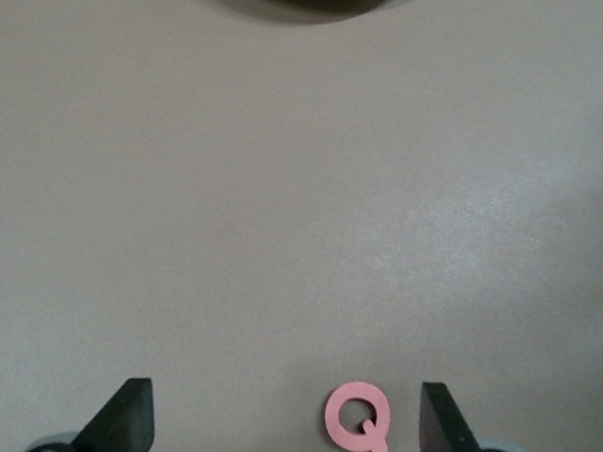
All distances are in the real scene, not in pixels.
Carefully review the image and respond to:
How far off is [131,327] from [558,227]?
239 millimetres

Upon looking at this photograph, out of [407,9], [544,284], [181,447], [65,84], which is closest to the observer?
[181,447]

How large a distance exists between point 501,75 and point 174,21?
0.667ft

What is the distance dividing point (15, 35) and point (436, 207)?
26.7cm

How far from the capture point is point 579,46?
30.1cm

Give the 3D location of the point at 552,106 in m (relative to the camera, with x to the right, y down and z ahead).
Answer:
(0.153, -0.073, 0.289)

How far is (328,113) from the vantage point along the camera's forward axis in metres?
0.283

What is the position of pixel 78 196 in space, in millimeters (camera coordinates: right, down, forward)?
(-121, -16, 265)

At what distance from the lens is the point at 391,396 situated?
24.3 cm

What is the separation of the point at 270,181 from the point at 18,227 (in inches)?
5.35

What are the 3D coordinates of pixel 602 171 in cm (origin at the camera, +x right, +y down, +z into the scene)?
(17.8, -3.2, 27.9)

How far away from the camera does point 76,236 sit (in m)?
0.260

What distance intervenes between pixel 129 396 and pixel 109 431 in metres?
0.018

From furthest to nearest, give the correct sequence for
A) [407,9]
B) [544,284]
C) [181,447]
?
[407,9] > [544,284] > [181,447]

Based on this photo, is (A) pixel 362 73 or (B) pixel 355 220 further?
(A) pixel 362 73

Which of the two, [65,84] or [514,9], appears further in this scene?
[514,9]

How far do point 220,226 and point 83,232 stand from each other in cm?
7.3

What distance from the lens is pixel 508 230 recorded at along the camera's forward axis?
26.8 centimetres

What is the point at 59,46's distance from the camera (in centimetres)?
28.9

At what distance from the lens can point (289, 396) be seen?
9.52 inches

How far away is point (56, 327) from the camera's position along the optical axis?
0.811 ft

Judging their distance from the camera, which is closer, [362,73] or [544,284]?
[544,284]

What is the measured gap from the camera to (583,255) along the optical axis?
10.43 inches
